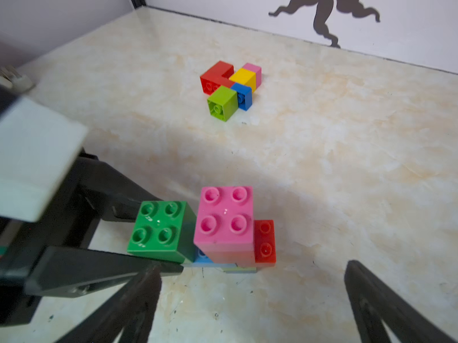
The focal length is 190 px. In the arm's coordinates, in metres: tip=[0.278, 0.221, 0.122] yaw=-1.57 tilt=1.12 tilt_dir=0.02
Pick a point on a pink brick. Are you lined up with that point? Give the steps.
Pink brick: pixel (224, 219)
Going straight down, the gripper lands at: (258, 299)
Gap right in the image ≈ -0.017 m
Gap up in the image ≈ 0.025 m
Image right, in the arm's axes = (cos(yaw), sin(yaw)) = (cos(-1.57), sin(-1.57)) = (0.001, -1.000)
Image up, in the arm's axes = (-sin(yaw), cos(yaw)) = (1.000, 0.001)
Move = gap right * image right + gap up * image up = -0.017 * (0.001, -1.000) + 0.025 * (1.000, 0.001) = (0.025, 0.017) m
Goal = tip + move = (0.278, 0.221) + (0.025, 0.017) = (0.303, 0.238) m
Distance to move = sqrt(0.025^2 + 0.017^2) = 0.030 m
Lined up (within 0.02 m)? 0.030 >= 0.02, so no
